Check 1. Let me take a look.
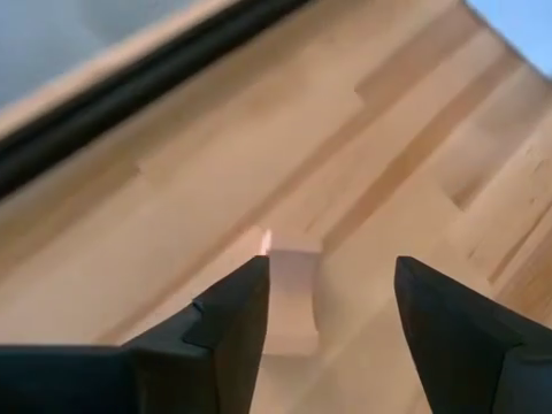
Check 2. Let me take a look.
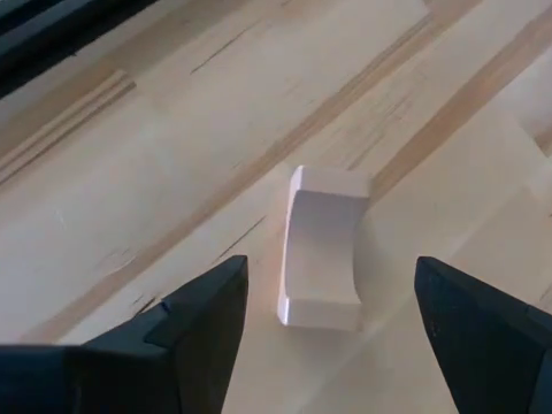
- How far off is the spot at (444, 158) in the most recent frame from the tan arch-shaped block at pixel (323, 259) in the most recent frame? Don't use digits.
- eight centimetres
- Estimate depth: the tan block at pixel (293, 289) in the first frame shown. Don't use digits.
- twenty-one centimetres
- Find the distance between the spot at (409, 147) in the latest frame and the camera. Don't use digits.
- eighteen centimetres
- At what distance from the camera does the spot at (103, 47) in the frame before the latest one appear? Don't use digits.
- twenty-four centimetres
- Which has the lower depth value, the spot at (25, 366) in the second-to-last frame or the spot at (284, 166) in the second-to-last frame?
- the spot at (25, 366) in the second-to-last frame
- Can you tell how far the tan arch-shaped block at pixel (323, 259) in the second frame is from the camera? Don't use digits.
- sixteen centimetres
